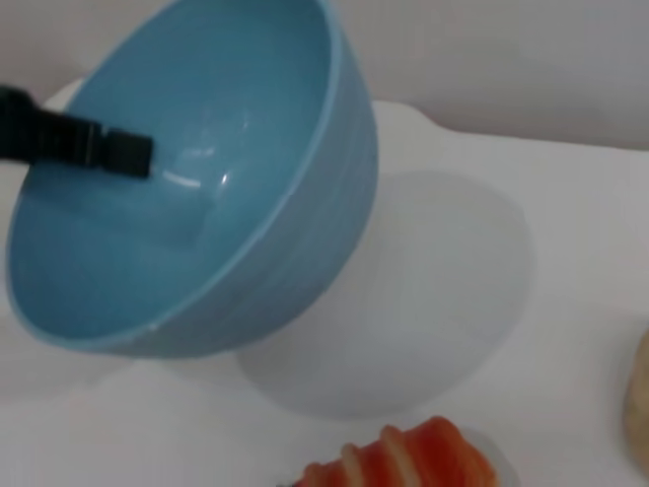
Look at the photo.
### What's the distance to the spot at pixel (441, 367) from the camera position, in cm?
26.3cm

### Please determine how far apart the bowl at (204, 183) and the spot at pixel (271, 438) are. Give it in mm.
113mm

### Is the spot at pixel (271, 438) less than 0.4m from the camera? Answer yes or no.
yes

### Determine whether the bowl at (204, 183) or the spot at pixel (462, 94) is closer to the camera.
the bowl at (204, 183)

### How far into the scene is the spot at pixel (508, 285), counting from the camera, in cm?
28.2cm

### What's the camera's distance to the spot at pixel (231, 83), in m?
0.249m

